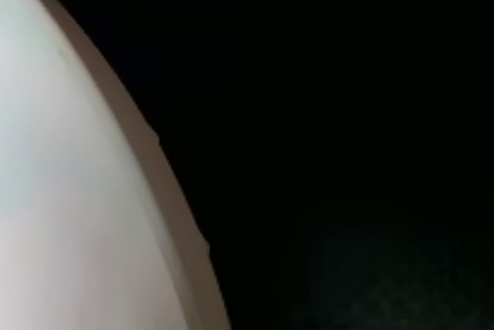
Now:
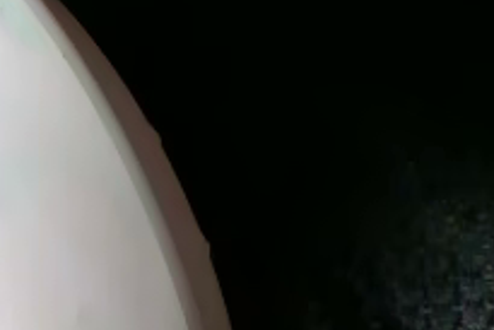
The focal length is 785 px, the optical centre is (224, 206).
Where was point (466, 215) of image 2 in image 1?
out of view
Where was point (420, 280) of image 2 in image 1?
out of view
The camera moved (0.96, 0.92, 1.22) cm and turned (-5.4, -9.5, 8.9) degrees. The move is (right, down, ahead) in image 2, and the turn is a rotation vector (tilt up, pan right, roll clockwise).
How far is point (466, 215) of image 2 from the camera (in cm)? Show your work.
In image 1: out of view, so can't triangulate
Estimated depth ≈ 16.6 cm
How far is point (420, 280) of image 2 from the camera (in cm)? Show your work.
In image 1: out of view, so can't triangulate
Estimated depth ≈ 16.9 cm
